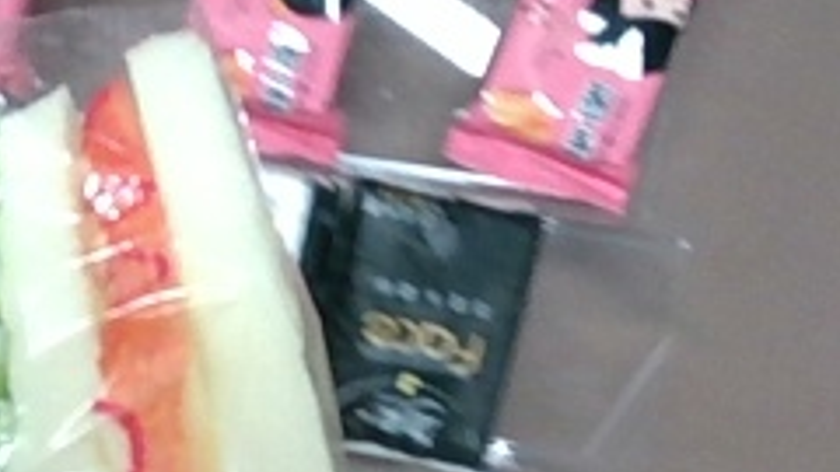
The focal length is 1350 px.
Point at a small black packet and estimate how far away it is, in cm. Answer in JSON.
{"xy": [421, 281], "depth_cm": 35.9}
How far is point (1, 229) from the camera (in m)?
0.172
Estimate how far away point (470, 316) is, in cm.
36.1
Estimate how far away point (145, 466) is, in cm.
14.5
